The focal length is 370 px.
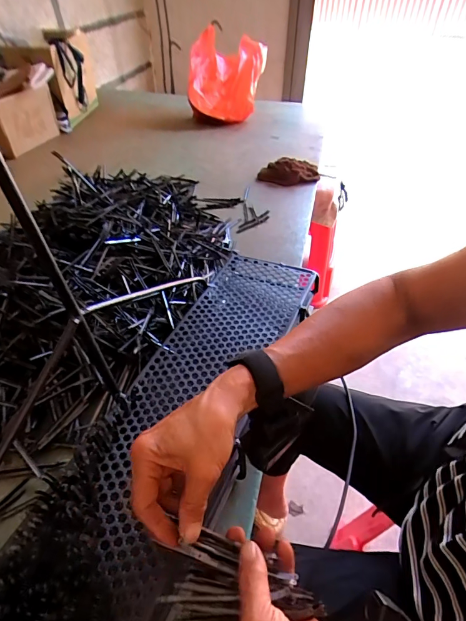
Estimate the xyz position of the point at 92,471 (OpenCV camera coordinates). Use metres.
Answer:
(-0.134, 0.154, 0.356)

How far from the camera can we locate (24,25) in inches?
44.91

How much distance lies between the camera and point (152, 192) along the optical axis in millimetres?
801

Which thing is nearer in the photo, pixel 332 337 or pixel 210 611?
pixel 210 611

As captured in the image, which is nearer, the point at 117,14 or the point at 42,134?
the point at 42,134

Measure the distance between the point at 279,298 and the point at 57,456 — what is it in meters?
0.352

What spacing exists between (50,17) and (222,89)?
1.981ft

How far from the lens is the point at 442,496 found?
0.382 metres

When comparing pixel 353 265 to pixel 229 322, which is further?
pixel 353 265

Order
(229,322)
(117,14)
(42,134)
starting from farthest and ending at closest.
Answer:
(117,14)
(42,134)
(229,322)

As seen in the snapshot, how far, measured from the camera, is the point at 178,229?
0.719 m

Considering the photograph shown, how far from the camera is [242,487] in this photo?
428 mm

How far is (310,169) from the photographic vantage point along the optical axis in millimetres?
940

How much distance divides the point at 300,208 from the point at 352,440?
532mm

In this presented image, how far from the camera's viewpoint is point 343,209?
128.6cm

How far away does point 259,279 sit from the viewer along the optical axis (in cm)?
56.8

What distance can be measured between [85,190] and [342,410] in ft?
1.833

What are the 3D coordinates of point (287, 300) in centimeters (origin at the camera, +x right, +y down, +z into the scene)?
(7.6, -1.5, 52.7)

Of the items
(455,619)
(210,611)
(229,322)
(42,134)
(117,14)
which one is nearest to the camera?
(210,611)

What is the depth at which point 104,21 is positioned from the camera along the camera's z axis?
53.86 inches

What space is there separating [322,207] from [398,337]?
887 mm

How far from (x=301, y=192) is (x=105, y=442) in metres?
0.742

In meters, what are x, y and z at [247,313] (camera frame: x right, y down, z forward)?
(0.020, 0.005, 0.517)
